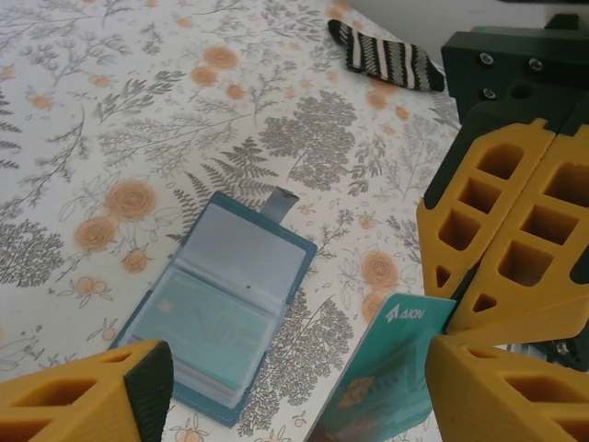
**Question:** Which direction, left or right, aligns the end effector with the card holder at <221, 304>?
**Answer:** left

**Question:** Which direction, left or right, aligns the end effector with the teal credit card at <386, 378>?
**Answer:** right

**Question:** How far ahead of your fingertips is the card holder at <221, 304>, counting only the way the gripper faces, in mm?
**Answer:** 158

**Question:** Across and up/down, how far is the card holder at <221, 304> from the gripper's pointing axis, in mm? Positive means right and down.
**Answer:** -58, 108

